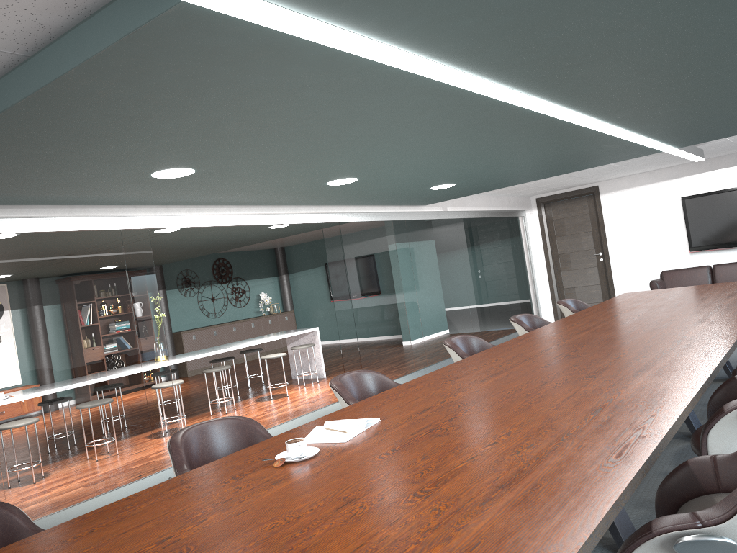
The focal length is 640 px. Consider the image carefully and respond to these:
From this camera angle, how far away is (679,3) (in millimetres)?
2227

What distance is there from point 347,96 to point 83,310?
104 inches

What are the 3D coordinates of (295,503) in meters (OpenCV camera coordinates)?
(-0.19, 0.58, 1.64)

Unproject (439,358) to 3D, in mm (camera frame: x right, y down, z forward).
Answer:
(880, 1023, 7925)

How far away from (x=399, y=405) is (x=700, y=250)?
8058mm

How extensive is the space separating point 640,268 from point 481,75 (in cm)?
800

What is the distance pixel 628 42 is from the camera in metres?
2.59

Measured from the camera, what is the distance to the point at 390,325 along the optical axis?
718 cm

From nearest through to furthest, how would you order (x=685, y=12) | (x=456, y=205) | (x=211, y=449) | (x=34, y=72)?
(x=34, y=72)
(x=685, y=12)
(x=211, y=449)
(x=456, y=205)

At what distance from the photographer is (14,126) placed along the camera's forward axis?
2444mm

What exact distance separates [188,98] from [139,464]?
3.05 meters

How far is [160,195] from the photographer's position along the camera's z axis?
4.39m

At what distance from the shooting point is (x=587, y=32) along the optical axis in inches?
93.7

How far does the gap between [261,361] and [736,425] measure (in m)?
10.5

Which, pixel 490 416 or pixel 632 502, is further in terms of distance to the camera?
pixel 632 502

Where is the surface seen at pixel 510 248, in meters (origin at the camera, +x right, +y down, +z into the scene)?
(2.23, -0.44, 10.03)

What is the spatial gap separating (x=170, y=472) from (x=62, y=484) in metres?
0.80

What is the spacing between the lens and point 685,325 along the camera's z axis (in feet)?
11.9

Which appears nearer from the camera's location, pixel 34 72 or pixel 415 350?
pixel 34 72

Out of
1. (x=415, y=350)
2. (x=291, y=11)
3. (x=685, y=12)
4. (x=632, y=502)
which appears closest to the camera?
(x=291, y=11)

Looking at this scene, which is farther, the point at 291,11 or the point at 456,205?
the point at 456,205

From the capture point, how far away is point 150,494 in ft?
6.32

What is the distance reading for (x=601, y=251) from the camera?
33.3 feet
